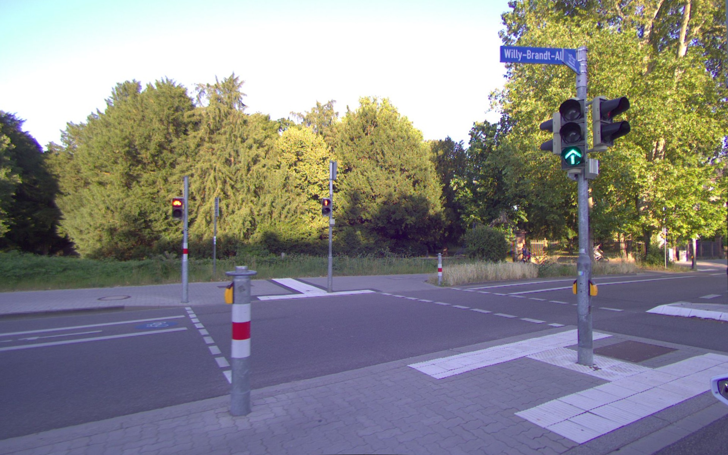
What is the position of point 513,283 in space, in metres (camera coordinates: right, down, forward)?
(5.53, 1.93, 14.12)

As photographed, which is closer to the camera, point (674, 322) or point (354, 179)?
point (674, 322)

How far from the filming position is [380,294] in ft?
36.7

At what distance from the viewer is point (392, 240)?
3974 cm

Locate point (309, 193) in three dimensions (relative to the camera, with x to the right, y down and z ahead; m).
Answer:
(-5.37, -3.38, 35.32)

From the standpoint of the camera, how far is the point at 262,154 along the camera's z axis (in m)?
32.1

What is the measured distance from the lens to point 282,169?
30829 mm

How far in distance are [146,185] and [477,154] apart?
34987mm

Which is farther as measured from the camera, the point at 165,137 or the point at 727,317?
the point at 165,137

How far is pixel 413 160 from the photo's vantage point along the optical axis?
35.6 meters

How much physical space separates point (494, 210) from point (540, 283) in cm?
3105

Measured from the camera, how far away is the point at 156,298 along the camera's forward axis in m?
10.2

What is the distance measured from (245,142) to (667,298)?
30270 mm

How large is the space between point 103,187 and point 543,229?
52474mm

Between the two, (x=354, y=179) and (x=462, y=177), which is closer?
(x=354, y=179)

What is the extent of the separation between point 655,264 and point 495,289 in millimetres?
21332

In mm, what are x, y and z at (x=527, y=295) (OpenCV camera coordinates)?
(4651, 1814, 10821)

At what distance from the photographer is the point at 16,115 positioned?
156 feet

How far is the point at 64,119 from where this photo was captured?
39.3 m

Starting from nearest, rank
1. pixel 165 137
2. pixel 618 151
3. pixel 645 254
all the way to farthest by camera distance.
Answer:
pixel 618 151 → pixel 645 254 → pixel 165 137

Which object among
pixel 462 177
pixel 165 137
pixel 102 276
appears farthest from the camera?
pixel 462 177

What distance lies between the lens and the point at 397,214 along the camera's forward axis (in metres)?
33.9

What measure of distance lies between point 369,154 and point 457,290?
98.8ft
